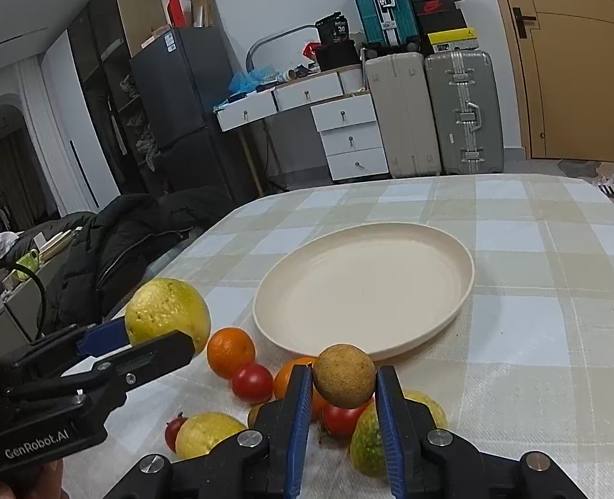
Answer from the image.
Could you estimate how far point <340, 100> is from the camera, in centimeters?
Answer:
The depth is 197.9 cm.
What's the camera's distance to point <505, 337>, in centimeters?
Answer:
I'd estimate 20.7 cm.
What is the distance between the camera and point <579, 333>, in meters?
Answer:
Close to 0.180 m.
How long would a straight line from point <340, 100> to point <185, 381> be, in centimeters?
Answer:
My estimate is 205.2 cm.
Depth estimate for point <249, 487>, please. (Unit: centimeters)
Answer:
Its depth is about 6.1 cm.
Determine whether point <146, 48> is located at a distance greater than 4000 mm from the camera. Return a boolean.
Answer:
False
